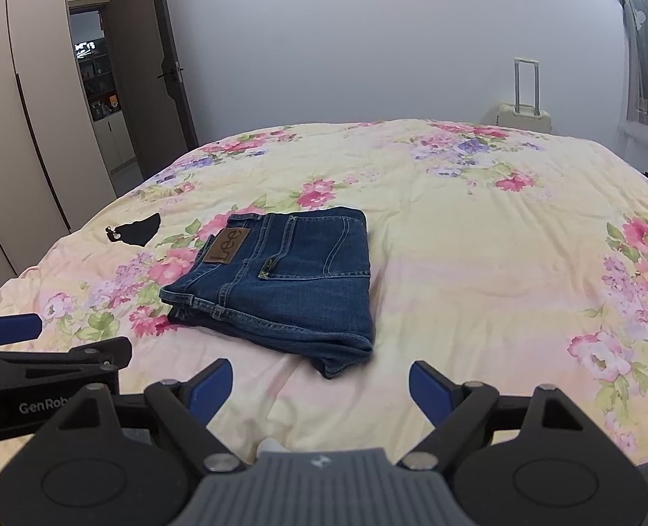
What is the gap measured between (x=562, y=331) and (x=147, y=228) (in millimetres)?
791

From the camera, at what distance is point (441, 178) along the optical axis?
68.5 cm

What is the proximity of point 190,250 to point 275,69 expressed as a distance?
2058mm

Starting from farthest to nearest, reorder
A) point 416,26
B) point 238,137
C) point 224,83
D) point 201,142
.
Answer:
1. point 201,142
2. point 224,83
3. point 416,26
4. point 238,137

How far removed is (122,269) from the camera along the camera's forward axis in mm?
566

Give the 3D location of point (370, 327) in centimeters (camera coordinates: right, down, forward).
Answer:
(5.2, 7.3, 37.3)

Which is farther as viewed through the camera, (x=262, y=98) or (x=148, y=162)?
(x=148, y=162)

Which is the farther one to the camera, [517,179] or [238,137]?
[238,137]

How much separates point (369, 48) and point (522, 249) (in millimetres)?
1983

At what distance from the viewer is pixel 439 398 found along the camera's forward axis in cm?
10.1

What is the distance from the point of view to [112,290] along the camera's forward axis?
0.508 metres

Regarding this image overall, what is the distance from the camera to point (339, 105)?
2.160m

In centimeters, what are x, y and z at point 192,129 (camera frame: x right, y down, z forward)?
(-100.1, -104.1, 231.2)

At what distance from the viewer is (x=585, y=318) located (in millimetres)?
311

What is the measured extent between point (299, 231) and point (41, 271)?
2.054ft

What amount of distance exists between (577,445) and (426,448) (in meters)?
0.035

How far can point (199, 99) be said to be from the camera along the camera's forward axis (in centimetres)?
238.3

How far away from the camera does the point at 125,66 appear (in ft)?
7.046

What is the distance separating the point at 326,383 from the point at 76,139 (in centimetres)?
201.6

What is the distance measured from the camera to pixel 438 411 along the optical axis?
0.330 feet

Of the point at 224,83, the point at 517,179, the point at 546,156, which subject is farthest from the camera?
the point at 224,83

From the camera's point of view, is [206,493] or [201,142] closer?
[206,493]

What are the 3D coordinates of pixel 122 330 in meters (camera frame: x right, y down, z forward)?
(-0.288, 0.092, 0.415)
